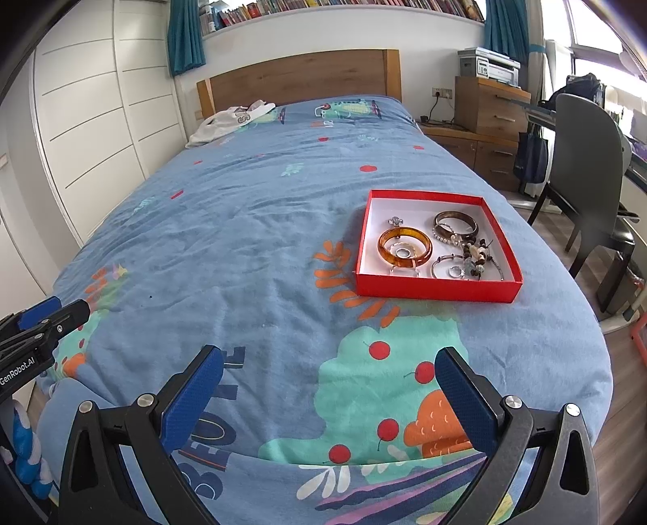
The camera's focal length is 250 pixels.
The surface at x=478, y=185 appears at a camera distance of 0.495m.
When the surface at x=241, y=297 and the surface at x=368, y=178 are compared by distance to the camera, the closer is the surface at x=241, y=297.
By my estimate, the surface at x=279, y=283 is 0.312m from the camera.
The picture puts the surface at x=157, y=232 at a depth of 0.463m.
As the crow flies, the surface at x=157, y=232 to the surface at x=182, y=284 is 0.230m.
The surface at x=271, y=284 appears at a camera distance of 0.312m.
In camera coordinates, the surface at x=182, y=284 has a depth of 0.343m.
